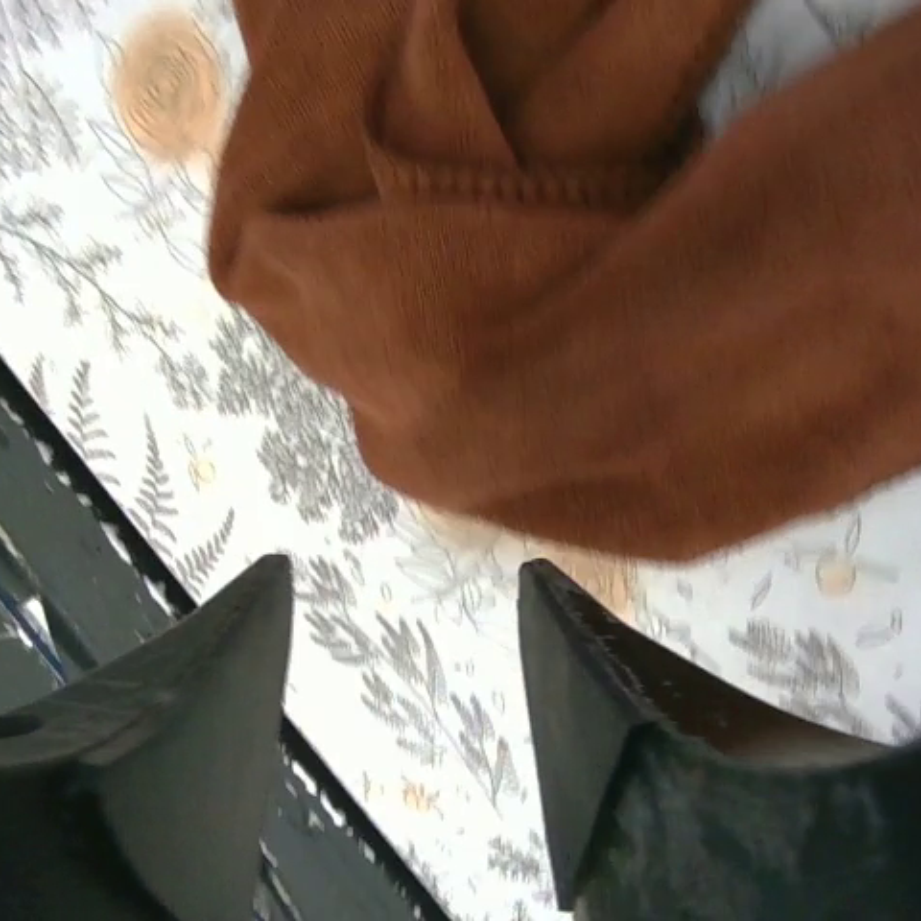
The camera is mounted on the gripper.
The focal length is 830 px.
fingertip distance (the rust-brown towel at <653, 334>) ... 7.9 cm
